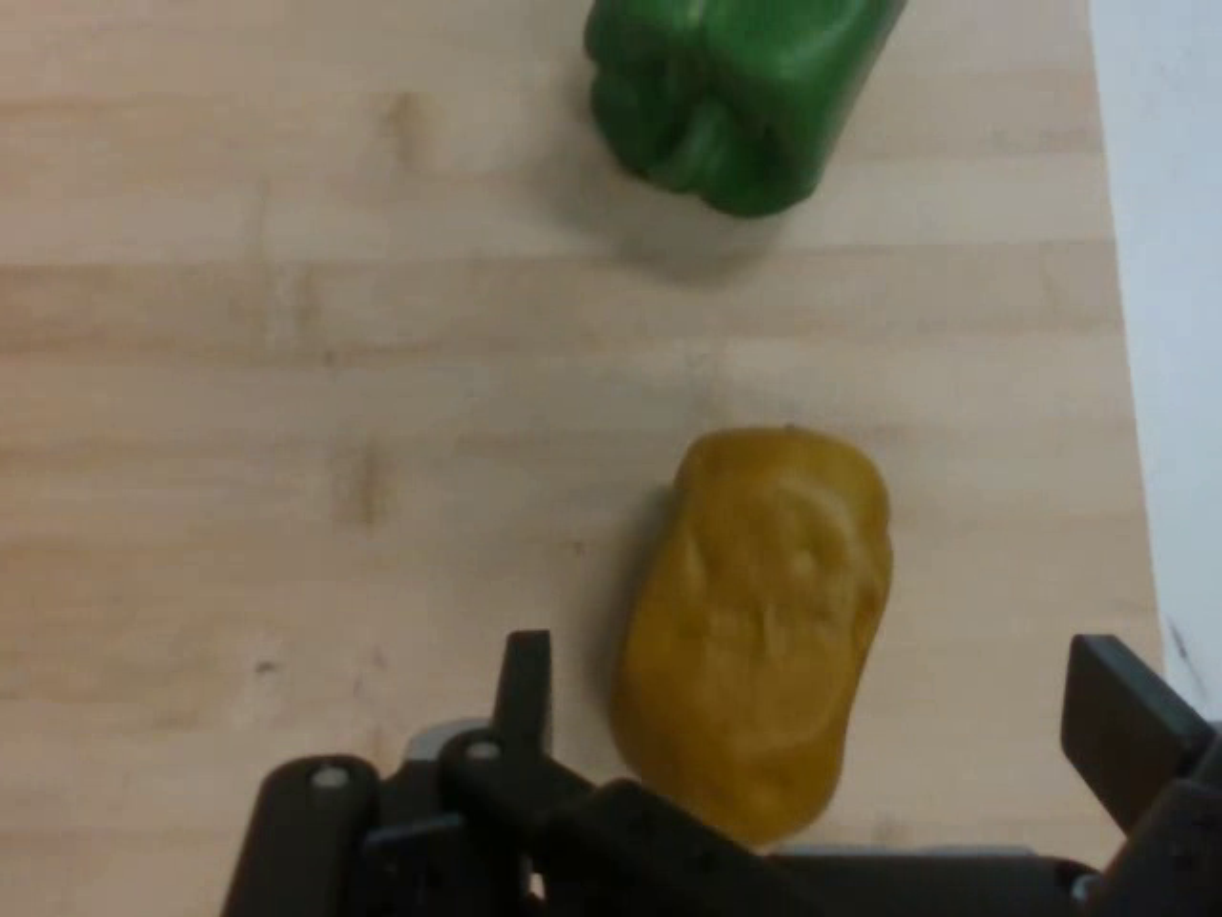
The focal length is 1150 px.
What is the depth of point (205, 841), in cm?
28.5
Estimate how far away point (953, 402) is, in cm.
30.1
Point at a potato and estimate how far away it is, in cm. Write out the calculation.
Position in the image: (762, 619)
Endpoints: (633, 598), (865, 662)
Size in the image = √((865 - 633)² + (662 - 598)²) = 241 px
Physical size ≈ 5.2 cm
Depth = focal length · physical size / size in the image = 1150 · 5.2 / 241 = 24.8 cm
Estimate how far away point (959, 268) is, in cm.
30.6
